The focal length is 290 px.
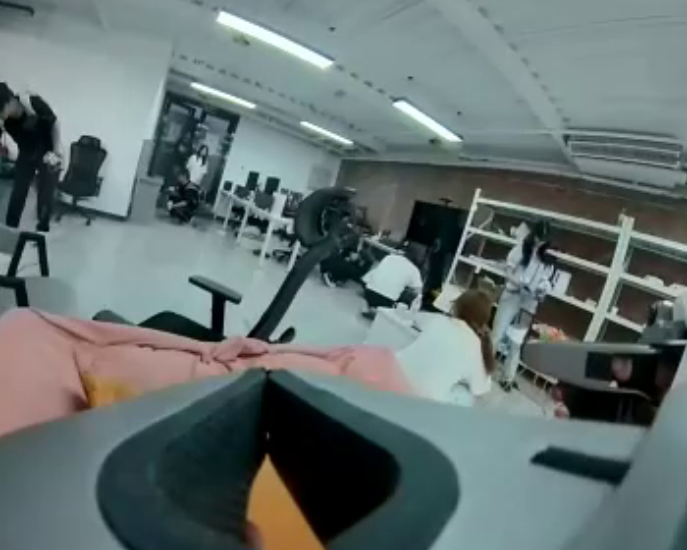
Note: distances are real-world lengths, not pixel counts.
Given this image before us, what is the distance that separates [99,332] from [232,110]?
5.092 metres

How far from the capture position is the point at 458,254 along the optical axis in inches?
167.38

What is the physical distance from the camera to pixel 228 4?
2.100 meters

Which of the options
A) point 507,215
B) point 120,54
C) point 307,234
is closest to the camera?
point 307,234

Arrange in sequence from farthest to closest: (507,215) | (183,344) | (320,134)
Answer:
(320,134), (507,215), (183,344)

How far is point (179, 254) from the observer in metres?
3.215

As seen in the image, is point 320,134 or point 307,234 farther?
point 320,134

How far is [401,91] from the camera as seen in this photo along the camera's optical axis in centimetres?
356.7

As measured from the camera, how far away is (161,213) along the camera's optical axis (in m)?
4.469

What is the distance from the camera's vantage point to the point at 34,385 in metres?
0.205

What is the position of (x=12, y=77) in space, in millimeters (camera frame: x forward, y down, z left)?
(1609, -2324, 3902)

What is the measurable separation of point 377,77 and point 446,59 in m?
1.059

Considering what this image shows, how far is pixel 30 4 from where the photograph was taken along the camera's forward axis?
130.3cm

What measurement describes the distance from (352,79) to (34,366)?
13.984 ft

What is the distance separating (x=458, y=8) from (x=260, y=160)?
3.950m

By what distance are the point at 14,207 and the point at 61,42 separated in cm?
249.8

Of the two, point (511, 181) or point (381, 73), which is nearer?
point (381, 73)

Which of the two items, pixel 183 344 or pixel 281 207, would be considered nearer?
pixel 183 344

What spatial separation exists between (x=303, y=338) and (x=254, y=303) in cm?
65.6

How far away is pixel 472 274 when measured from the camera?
4384 mm

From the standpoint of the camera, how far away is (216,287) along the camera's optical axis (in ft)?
3.867

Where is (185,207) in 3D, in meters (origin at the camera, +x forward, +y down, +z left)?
(4.332, -1.099, 2.606)

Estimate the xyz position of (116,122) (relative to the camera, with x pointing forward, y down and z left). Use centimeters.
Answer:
(280.8, -199.4, 294.5)
